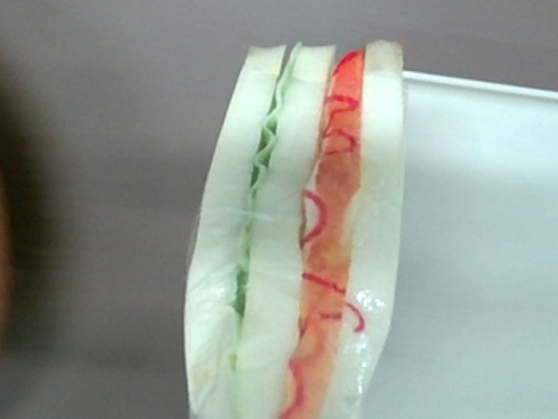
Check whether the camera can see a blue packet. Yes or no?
no
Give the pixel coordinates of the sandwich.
[297, 282]
